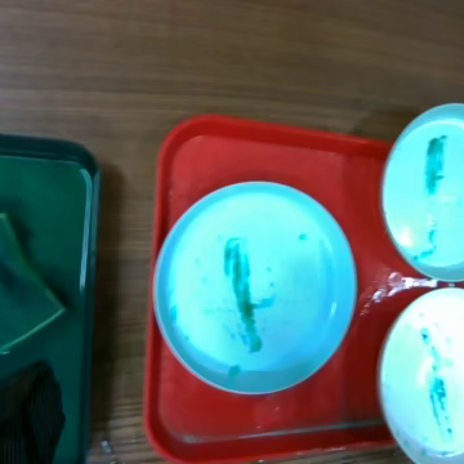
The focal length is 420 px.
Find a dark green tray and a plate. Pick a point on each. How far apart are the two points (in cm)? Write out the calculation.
Dark green tray: pixel (27, 178), depth: about 32.7 cm
Plate: pixel (253, 284), depth: about 38.2 cm
Offset in the image plane: about 19.7 cm
Depth offset = 38.2 - 32.7 = 5.5 cm
Distance = sqrt(offset in the image plane^2 + depth offset^2) = sqrt(19.7^2 + 5.5^2) = 20.5 cm
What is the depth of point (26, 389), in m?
0.082
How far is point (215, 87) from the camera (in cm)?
38.6
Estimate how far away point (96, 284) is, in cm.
34.2
